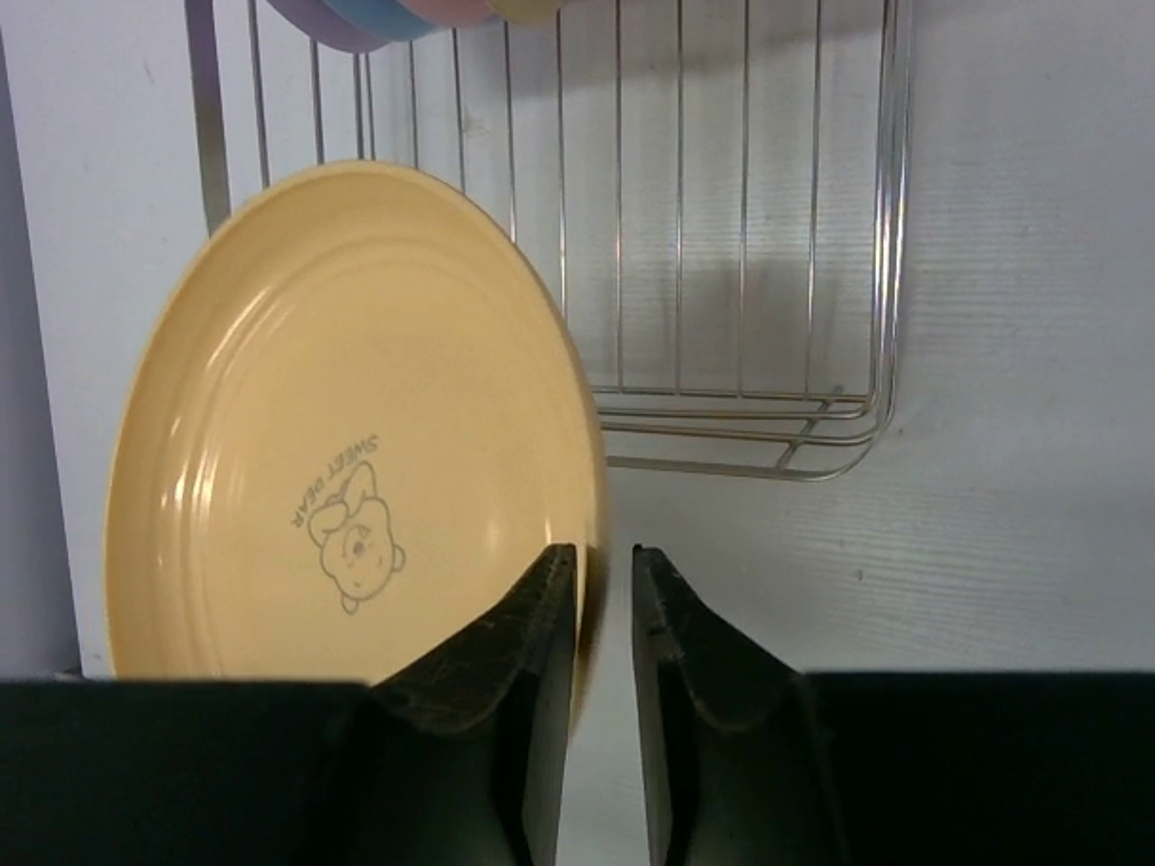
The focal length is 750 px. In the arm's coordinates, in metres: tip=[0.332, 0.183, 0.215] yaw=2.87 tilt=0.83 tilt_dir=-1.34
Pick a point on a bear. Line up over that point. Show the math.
Bear: at (352, 532)
Going straight down, the gripper lands at: (606, 554)
Offset right in the picture ≈ -0.094 m
Offset up in the picture ≈ -0.010 m (as if seen from straight overhead; perspective puts the point's pixel above the landing spot)
Picture right, in the arm's axes = (cos(yaw), sin(yaw)) = (cos(2.87), sin(2.87)) = (-0.963, 0.268)
Picture up, in the arm's axes = (-sin(yaw), cos(yaw)) = (-0.268, -0.963)
Move = offset right · picture right + offset up · picture up = -0.094 · (-0.963, 0.268) + (-0.010) · (-0.268, -0.963) = (0.093, -0.016) m
New position = tip + move = (0.332, 0.183) + (0.093, -0.016) = (0.425, 0.167) m
Distance to move = √(0.093² + (-0.016)²) = 0.094 m
Lined up already (within 0.02 m)? 0.094 ≥ 0.02, so no
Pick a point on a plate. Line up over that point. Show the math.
Plate: at (361, 441)
Going straight down, the gripper lands at: (606, 554)
Offset right in the picture ≈ -0.091 m
Offset up in the picture ≈ 0.015 m
Picture right, in the arm's axes = (cos(yaw), sin(yaw)) = (cos(2.87), sin(2.87)) = (-0.963, 0.268)
Picture up, in the arm's axes = (-sin(yaw), cos(yaw)) = (-0.268, -0.963)
Move = offset right · picture right + offset up · picture up = -0.091 · (-0.963, 0.268) + 0.015 · (-0.268, -0.963) = (0.084, -0.039) m
New position = tip + move = (0.332, 0.183) + (0.084, -0.039) = (0.416, 0.144) m
Distance to move = √(0.084² + (-0.039)²) = 0.093 m
Lined up already (within 0.02 m)? 0.093 ≥ 0.02, so no
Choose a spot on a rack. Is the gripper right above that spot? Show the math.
Rack: at (690, 162)
Going straight down, the gripper lands at: (606, 554)
Offset right in the picture ≈ -0.069 m (as if seen from straight overhead; perspective puts the point's pixel right of the landing spot)
Offset up in the picture ≈ 0.123 m
Picture right, in the arm's axes = (cos(yaw), sin(yaw)) = (cos(2.87), sin(2.87)) = (-0.963, 0.268)
Picture up, in the arm's axes = (-sin(yaw), cos(yaw)) = (-0.268, -0.963)
Move = offset right · picture right + offset up · picture up = -0.069 · (-0.963, 0.268) + 0.123 · (-0.268, -0.963) = (0.033, -0.137) m
New position = tip + move = (0.332, 0.183) + (0.033, -0.137) = (0.365, 0.046) m
Distance to move = √(0.033² + (-0.137)²) = 0.141 m
Lined up (within 0.02 m)? 0.141 ≥ 0.02, so no
